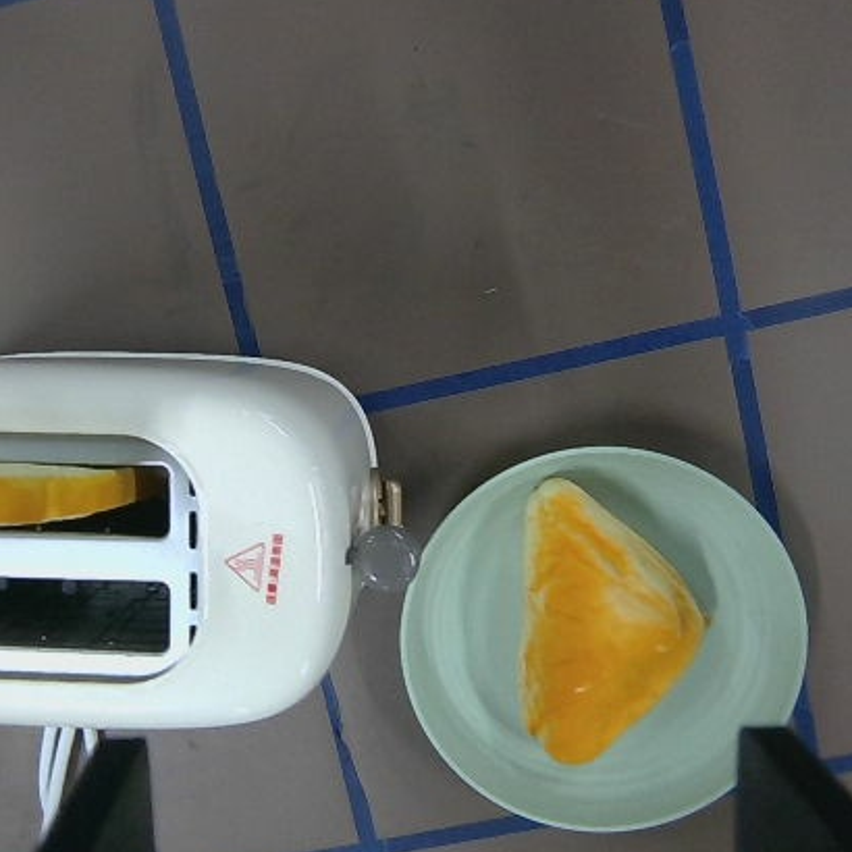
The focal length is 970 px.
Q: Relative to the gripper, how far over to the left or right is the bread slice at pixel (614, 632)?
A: 102 millimetres right, roughly.
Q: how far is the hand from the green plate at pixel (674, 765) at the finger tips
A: 391 millimetres, roughly.
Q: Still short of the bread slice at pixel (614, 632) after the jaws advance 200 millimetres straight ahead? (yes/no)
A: yes
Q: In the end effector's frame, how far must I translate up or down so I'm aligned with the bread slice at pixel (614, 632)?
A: Shift 80 millimetres down.
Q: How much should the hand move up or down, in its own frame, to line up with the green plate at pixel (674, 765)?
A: It's 166 millimetres down in the gripper's frame.
